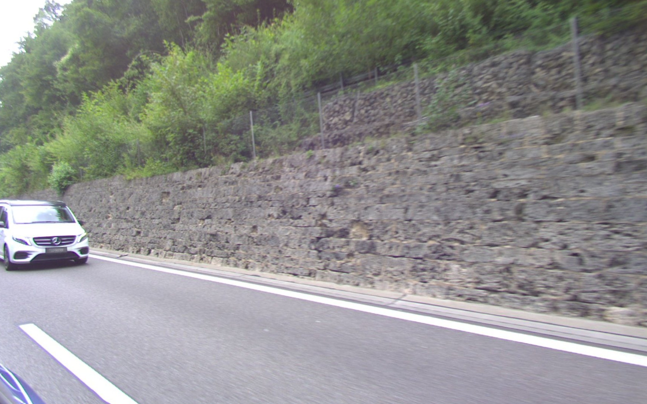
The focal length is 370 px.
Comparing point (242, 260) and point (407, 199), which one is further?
point (242, 260)

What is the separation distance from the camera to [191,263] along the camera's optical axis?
10.5m

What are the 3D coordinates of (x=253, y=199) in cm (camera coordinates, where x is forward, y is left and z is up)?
(965, 181, 6)

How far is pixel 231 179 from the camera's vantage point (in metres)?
10.5

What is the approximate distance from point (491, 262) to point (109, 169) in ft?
58.4

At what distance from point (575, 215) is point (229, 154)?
958cm

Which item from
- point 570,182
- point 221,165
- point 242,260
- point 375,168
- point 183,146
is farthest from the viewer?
point 183,146

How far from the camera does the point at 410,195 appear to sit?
674 centimetres

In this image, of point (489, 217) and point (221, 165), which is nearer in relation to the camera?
point (489, 217)

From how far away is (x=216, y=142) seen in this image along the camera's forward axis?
12.7 m

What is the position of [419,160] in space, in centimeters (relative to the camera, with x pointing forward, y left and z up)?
(683, -174, 74)

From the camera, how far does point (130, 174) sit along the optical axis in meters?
15.7

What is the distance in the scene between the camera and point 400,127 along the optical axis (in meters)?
8.01

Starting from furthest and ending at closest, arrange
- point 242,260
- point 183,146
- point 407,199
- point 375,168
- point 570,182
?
point 183,146 > point 242,260 > point 375,168 > point 407,199 > point 570,182

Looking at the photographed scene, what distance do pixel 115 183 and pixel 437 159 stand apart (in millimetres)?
14750

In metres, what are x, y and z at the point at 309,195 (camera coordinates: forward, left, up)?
(8.35, 0.32, 0.14)

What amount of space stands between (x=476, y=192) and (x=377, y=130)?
297 centimetres

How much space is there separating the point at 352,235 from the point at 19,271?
29.6ft

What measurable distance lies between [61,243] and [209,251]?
565cm

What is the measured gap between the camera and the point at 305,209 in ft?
27.4

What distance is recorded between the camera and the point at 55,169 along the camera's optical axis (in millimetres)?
21462

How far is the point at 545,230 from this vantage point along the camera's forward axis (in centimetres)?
520

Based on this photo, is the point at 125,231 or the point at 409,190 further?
the point at 125,231
